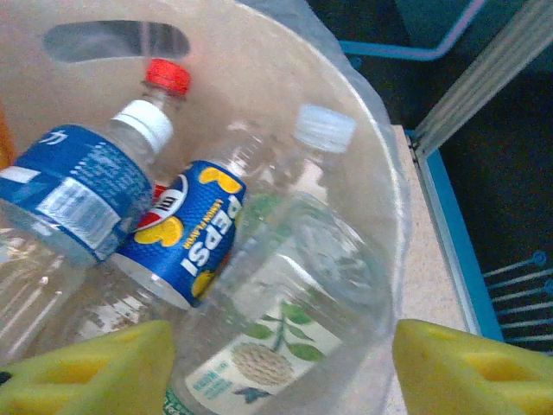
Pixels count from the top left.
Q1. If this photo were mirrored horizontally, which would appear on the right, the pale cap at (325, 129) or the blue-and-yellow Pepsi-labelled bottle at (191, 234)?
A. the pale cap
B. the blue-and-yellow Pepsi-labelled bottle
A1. B

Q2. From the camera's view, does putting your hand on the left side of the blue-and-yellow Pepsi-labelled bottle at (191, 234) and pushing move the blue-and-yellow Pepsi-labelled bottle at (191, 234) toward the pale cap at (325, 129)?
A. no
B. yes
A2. B

